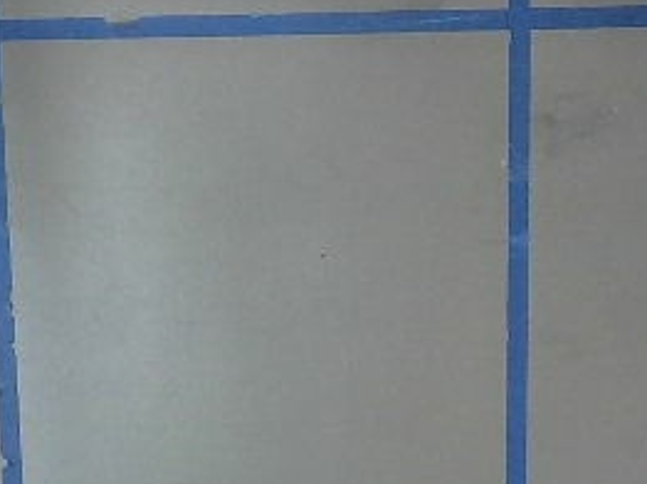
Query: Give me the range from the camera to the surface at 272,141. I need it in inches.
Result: 21.0 inches
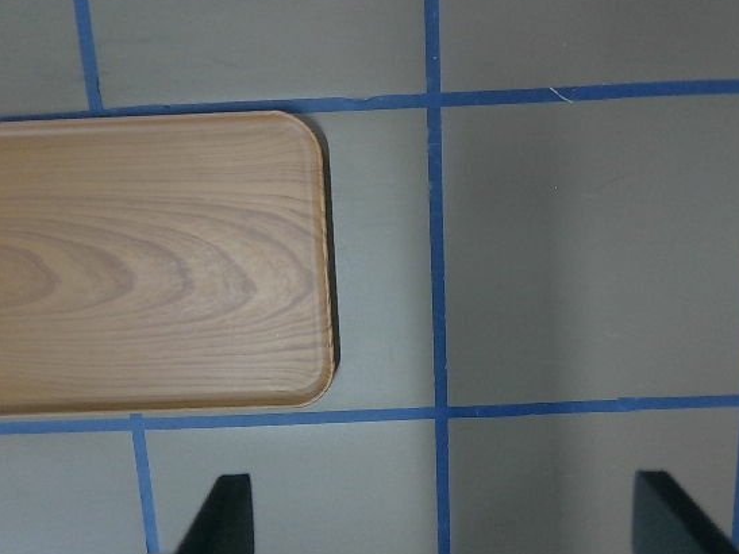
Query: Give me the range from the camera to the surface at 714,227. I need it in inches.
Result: 18.0 inches
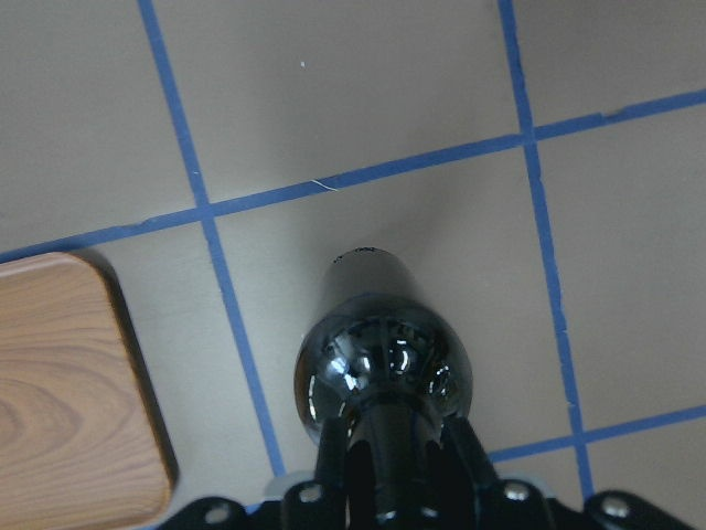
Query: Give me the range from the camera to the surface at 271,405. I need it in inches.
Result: 15.9 inches
